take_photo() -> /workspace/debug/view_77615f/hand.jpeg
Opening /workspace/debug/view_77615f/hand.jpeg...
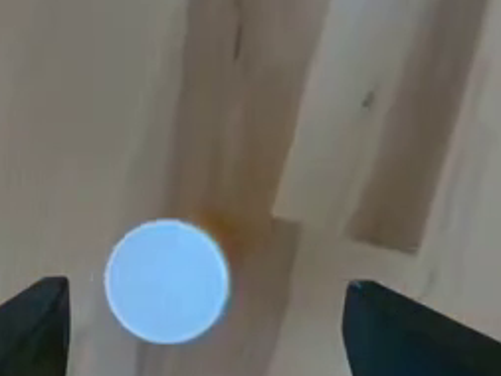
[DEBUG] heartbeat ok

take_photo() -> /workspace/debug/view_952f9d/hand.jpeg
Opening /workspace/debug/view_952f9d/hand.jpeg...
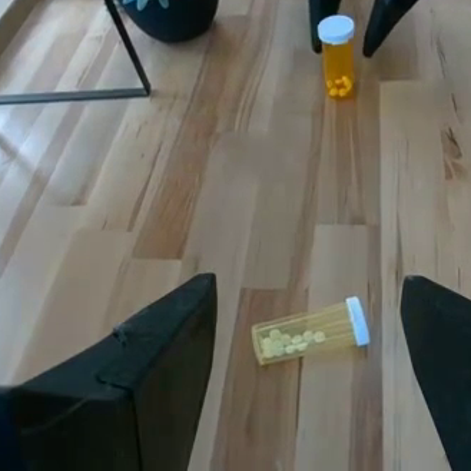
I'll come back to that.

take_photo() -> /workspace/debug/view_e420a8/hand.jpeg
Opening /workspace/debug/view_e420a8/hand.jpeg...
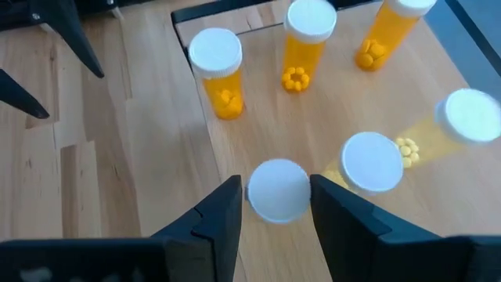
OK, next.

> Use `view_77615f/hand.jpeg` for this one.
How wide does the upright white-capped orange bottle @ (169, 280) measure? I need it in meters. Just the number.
0.027
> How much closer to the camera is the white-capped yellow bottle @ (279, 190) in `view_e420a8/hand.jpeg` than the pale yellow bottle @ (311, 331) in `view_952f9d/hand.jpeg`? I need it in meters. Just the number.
0.170
